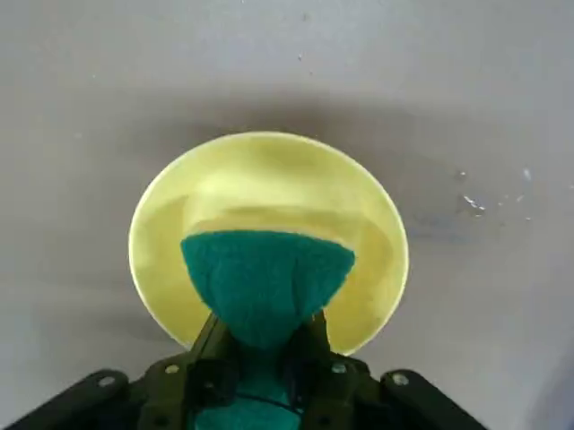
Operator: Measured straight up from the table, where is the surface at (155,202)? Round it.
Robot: It's 3 cm up.
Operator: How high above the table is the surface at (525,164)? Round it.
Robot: It's 0 cm up.
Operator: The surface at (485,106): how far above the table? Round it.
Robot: It's 0 cm up.
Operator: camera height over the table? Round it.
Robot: It's 17 cm up.
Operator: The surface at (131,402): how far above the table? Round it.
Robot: Its height is 11 cm.
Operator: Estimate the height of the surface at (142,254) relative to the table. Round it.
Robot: Its height is 4 cm.
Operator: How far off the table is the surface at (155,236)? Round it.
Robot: Its height is 3 cm.
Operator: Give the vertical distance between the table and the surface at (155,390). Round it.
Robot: Its height is 11 cm.
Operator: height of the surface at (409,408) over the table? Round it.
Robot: Its height is 11 cm.
